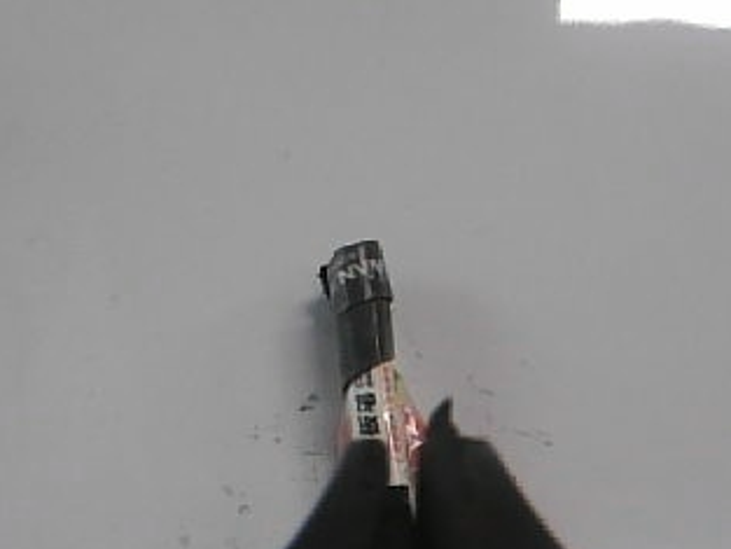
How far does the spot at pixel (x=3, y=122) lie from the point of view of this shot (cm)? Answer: Around 40.9 cm
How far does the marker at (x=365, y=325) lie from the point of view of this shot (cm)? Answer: Around 36.0 cm
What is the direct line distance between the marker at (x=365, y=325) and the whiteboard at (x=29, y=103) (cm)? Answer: Around 14.9 cm
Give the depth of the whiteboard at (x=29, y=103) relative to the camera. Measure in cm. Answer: Around 41.1 cm
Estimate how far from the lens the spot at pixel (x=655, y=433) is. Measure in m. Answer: Around 0.366 m
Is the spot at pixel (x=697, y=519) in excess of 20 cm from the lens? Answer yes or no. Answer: Yes
